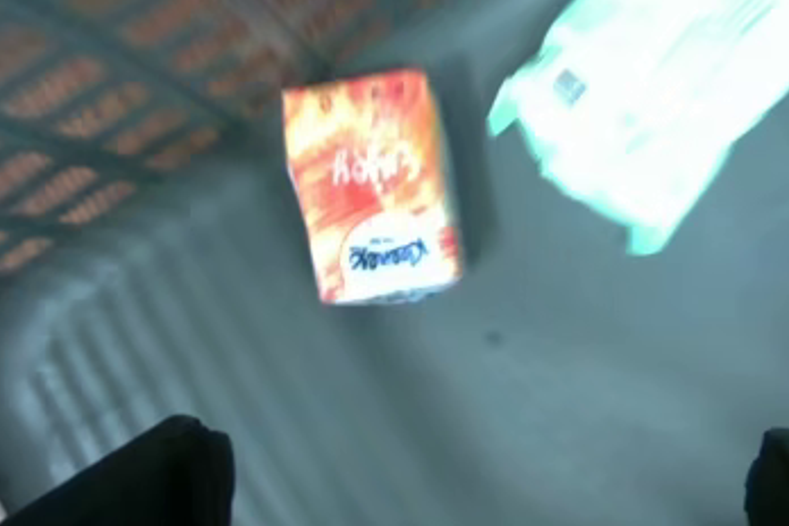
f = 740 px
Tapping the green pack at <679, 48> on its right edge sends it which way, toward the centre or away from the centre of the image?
Toward the centre
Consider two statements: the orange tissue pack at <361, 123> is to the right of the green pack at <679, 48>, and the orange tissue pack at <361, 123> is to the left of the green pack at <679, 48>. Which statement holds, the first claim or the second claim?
The second claim
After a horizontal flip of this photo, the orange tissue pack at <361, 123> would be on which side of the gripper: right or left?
Right
